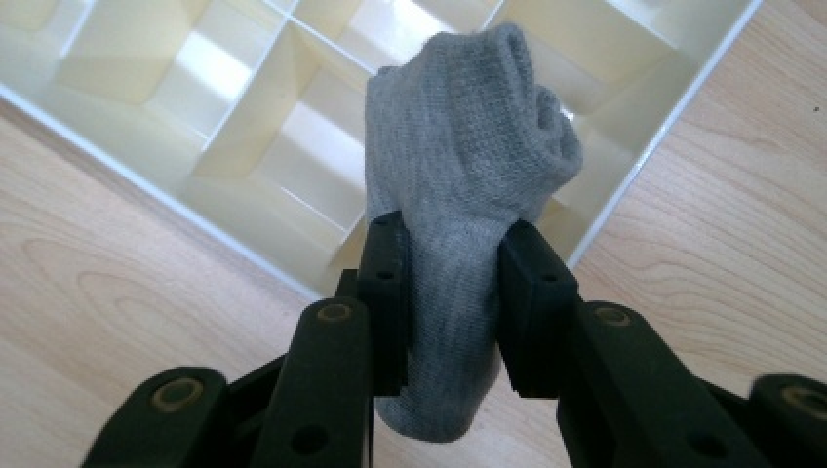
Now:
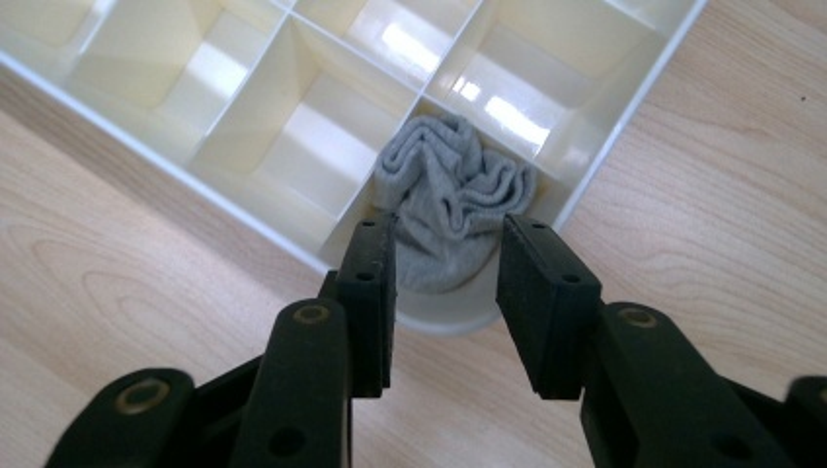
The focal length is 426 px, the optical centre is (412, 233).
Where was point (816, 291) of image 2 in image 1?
[805, 303]
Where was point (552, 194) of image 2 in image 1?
[560, 221]
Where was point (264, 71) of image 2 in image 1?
[265, 73]
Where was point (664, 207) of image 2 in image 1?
[666, 218]
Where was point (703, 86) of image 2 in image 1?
[716, 94]
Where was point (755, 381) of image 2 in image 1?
[739, 386]
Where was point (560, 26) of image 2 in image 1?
[575, 30]
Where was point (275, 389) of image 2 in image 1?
on the gripper
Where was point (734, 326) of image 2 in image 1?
[724, 335]
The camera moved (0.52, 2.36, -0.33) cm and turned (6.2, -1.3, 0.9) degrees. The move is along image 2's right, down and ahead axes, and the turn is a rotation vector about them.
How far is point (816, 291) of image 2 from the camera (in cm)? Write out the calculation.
In image 1: (805, 303)
Lens distortion: small
Corrected for the turn = (805, 303) rotated by (-6.2, 1.3, -0.9) degrees = (834, 347)
Shift in y = 347 − 291 = 56 px
Pixels from centre = 347 − 233 = 114 px
Depth = (focal length × move down − pixels from centre × move ahead) ÷ shift = (426 × 2.36 − 114 × (-0.33)) ÷ 56 = (1005.36 − (-37.62)) ÷ 56 = 1042.98 ÷ 56 = 18.6 cm
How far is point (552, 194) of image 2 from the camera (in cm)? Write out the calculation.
In image 1: (560, 221)
Lens distortion: small
Corrected for the turn = (560, 221) rotated by (-6.2, 1.3, -0.9) degrees = (571, 265)
Shift in y = 265 − 194 = 71 px
Pixels from centre = 265 − 233 = 32 px
Depth = (focal length × move down − pixels from centre × move ahead) ÷ shift = (426 × 2.36 − 32 × (-0.33)) ÷ 71 = (1005.36 − (-10.56)) ÷ 71 = 1015.92 ÷ 71 = 14.3 cm
